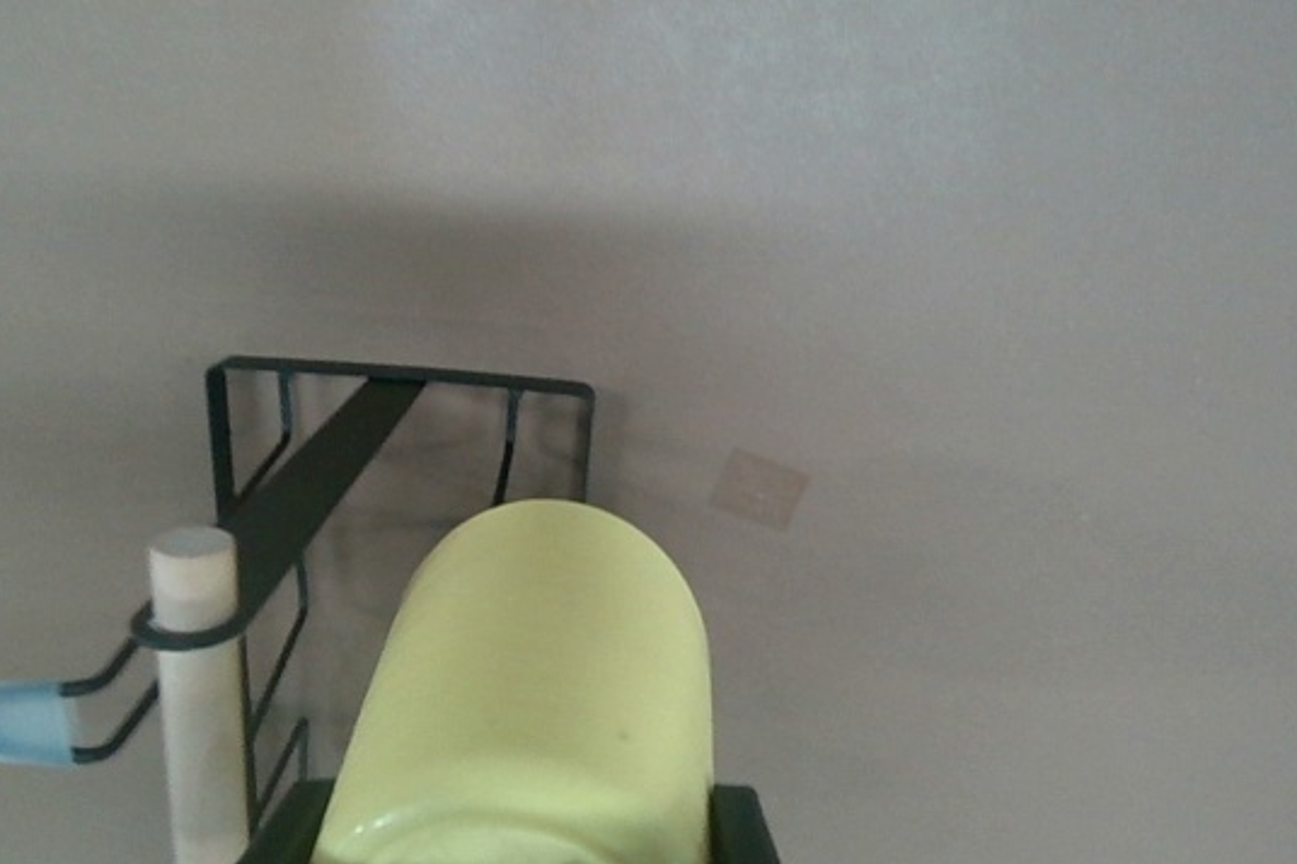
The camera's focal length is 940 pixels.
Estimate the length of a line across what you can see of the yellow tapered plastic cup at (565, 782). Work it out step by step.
Actual size ≈ 5.5 cm
Endpoints: (337, 782), (710, 782)
Size in the image = 710 - 337 = 373 px
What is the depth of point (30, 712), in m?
0.191
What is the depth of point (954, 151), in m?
0.289
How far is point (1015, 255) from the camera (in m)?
0.300
